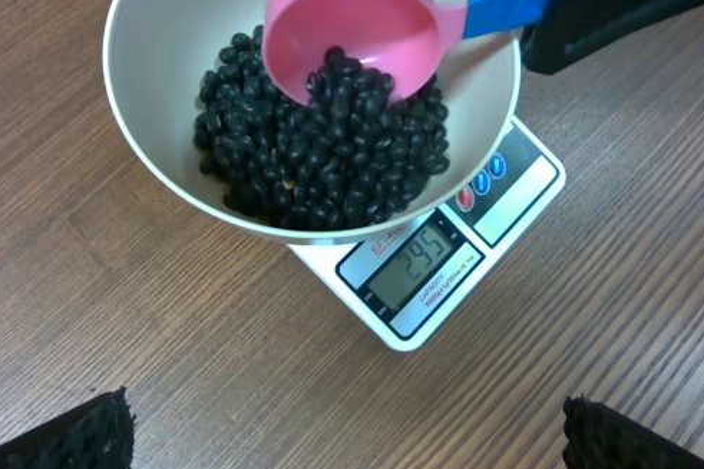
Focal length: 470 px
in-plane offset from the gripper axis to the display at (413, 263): 3cm right and 4cm down
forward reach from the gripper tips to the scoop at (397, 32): 16cm
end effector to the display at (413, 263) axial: 16cm
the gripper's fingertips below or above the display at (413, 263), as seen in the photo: Below
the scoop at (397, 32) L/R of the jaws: Right
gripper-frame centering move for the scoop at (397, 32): 2cm right and 7cm up
